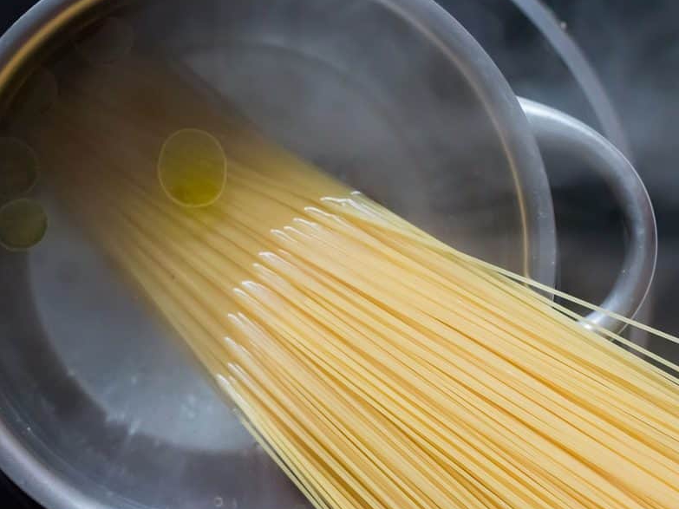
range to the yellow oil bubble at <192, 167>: 44.8 centimeters
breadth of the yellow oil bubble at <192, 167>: 2.6 centimeters
